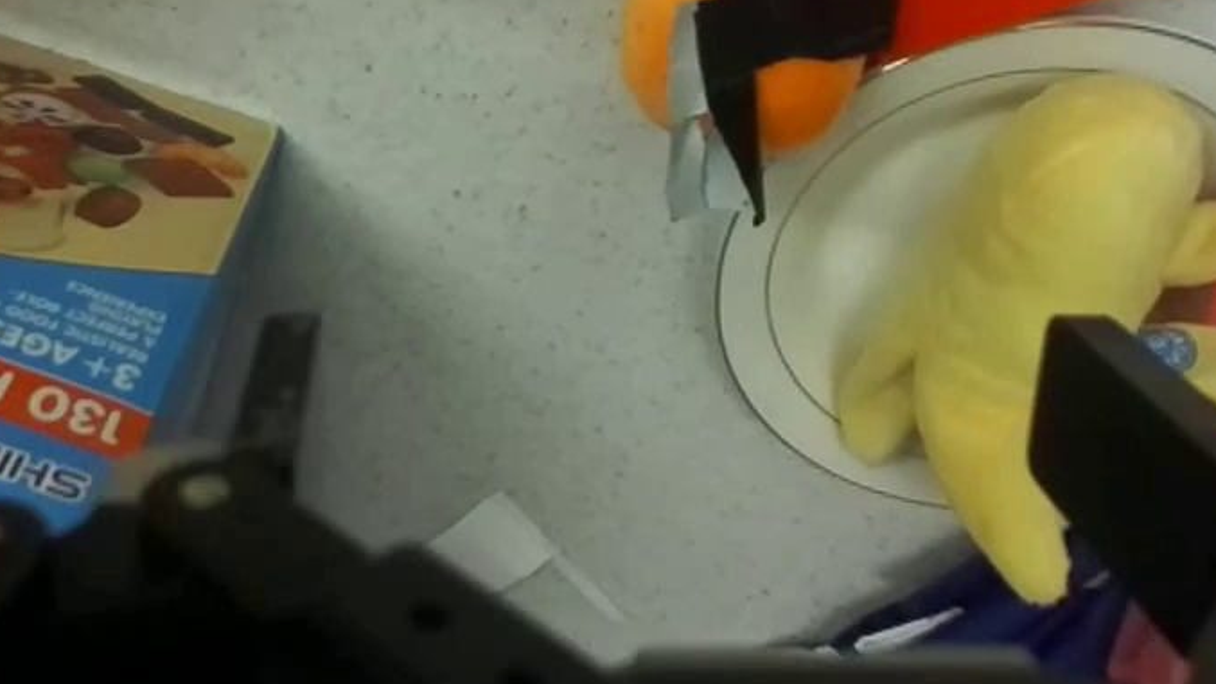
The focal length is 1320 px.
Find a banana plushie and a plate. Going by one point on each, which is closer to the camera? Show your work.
Banana plushie: pixel (1075, 232), depth: about 29.4 cm
Plate: pixel (810, 268), depth: about 36.3 cm
Depths: 29.4 < 36.3
Answer: banana plushie
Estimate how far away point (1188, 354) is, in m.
0.307
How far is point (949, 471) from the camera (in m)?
0.326
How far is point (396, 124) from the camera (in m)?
0.364
